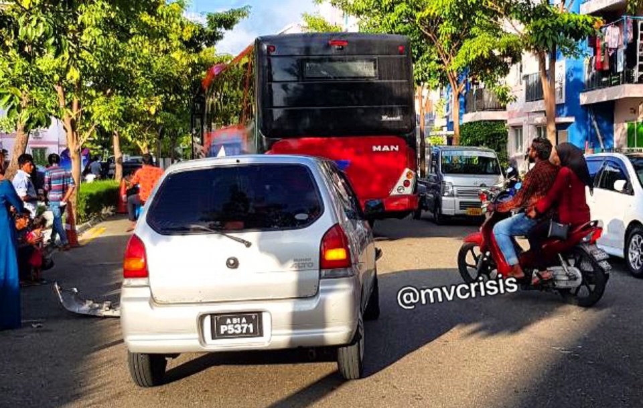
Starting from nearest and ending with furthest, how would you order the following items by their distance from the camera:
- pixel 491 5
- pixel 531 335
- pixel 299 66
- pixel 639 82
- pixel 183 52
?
pixel 531 335
pixel 299 66
pixel 491 5
pixel 639 82
pixel 183 52

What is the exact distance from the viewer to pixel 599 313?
8219mm

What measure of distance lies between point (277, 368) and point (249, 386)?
1.69 feet

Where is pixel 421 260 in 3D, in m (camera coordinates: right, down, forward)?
(1.56, 0.88, 12.43)

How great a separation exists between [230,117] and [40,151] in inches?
1915

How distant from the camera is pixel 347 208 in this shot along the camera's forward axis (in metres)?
6.48

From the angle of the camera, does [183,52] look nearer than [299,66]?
No

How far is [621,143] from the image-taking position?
2900 cm

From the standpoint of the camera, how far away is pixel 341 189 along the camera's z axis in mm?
6711

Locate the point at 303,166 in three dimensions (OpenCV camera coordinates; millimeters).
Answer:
(-128, -268, 5762)

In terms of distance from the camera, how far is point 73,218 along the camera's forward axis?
1562 centimetres

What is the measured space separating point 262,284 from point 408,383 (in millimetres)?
1324

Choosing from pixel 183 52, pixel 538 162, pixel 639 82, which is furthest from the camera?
pixel 183 52

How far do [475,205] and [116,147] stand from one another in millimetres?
19011

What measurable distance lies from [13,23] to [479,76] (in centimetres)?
2526

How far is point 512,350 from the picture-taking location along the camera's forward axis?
21.9 feet

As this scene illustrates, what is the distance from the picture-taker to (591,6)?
2881 cm

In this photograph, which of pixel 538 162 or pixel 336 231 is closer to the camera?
pixel 336 231

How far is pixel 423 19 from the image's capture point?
29.0 m

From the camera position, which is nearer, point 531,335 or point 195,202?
point 195,202

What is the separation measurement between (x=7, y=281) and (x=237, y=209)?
358 centimetres

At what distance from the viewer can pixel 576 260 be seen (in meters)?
8.55

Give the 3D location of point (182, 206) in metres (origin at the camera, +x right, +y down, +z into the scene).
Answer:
(-0.97, 0.02, 5.56)
